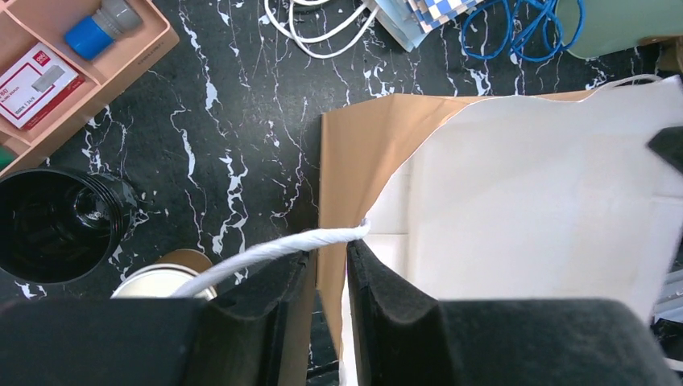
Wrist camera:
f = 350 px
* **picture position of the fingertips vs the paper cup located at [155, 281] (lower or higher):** higher
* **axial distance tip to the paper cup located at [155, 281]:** 0.043m
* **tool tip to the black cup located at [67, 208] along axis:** 0.116m
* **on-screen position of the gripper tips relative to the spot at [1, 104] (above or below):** below
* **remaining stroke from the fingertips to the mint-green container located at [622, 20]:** 0.306m
